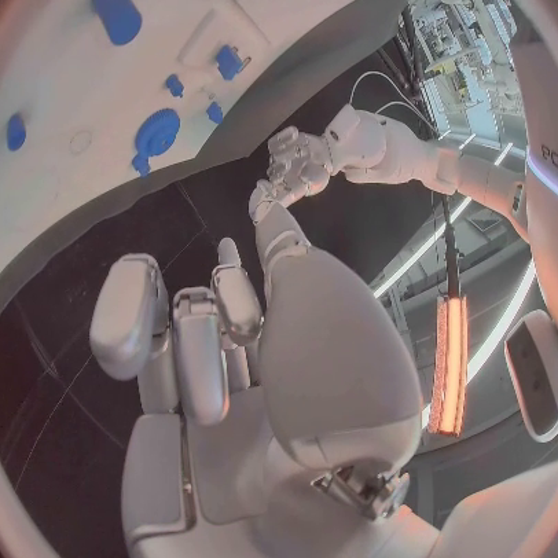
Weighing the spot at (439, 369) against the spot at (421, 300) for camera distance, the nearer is the spot at (439, 369).
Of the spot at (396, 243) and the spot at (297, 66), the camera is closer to the spot at (297, 66).
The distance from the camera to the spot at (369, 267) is 125.3 cm.
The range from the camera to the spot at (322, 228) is 109.9 cm.
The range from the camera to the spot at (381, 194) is 105.4 cm.
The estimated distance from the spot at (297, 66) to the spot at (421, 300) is 316.1 cm.
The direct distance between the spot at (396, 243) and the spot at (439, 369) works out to 97.0 cm.
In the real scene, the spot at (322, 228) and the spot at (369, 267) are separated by 45.5 cm, point to point.
